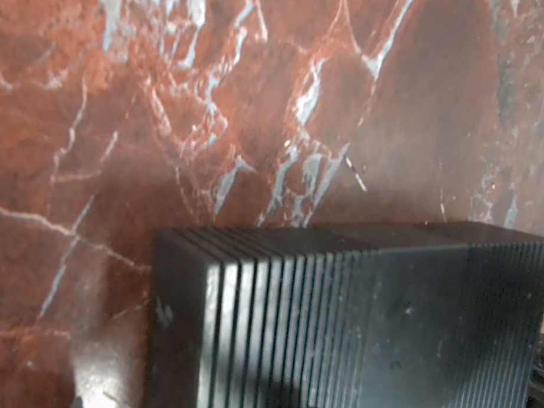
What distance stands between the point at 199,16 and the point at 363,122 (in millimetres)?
63

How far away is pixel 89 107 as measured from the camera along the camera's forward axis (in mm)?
83

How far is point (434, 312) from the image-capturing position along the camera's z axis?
124 millimetres

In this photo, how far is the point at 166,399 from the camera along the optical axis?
9.1 cm

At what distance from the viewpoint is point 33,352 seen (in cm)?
8.3

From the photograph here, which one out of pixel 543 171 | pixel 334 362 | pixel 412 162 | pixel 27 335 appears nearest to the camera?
pixel 27 335

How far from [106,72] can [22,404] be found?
2.96 inches

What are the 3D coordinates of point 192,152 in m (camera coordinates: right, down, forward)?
(-0.021, -0.012, 0.100)

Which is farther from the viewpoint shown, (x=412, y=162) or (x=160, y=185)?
(x=412, y=162)

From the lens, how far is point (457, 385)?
0.450ft

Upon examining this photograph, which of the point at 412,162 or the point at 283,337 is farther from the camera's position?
the point at 412,162

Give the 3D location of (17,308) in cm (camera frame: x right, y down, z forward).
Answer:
(-5.7, 2.2, 8.0)

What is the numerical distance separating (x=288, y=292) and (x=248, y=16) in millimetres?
66

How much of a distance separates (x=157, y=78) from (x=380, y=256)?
68 millimetres

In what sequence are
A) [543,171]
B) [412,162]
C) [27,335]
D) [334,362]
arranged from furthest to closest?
[543,171], [412,162], [334,362], [27,335]

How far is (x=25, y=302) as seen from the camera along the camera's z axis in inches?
3.17

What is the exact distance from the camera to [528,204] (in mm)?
205

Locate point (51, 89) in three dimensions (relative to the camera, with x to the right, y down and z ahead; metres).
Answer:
(-0.047, -0.023, 0.078)

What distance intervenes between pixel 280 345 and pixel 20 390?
61mm

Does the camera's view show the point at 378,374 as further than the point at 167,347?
Yes

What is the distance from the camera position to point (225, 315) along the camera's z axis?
0.268 ft

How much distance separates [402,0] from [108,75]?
0.099 meters

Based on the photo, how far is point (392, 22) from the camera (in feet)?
0.446
